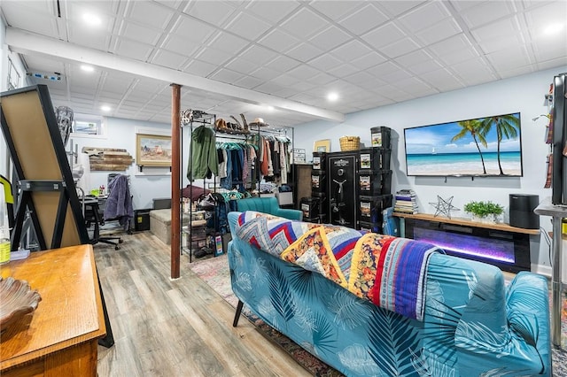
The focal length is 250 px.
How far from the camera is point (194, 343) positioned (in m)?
1.92

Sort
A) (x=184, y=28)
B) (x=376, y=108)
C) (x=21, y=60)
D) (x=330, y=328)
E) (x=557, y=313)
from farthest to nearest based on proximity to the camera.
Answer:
1. (x=376, y=108)
2. (x=21, y=60)
3. (x=184, y=28)
4. (x=557, y=313)
5. (x=330, y=328)

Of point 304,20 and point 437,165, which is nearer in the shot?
point 304,20

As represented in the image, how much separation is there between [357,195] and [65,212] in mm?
4288

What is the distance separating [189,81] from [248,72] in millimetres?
814

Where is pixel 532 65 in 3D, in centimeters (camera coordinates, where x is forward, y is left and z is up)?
(311, -312, 155)

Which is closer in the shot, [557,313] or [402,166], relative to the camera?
[557,313]

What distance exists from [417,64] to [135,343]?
13.5 ft

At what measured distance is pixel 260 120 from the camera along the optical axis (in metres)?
4.21

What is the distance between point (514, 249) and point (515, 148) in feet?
4.56

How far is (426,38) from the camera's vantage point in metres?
2.54

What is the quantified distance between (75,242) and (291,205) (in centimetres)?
424

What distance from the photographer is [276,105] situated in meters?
4.40

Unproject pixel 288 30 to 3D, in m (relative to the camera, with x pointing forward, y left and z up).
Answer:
(2.42, -0.05, 1.54)

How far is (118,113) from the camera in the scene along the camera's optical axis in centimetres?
534

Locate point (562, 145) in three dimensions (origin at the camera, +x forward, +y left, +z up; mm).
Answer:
(1654, -1854, 286)

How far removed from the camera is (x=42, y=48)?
2.47m

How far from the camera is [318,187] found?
530 cm

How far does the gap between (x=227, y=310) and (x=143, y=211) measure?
4.14 meters

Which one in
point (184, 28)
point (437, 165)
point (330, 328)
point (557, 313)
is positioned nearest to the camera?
point (330, 328)

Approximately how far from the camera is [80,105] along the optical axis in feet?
15.7

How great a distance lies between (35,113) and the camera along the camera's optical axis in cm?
137
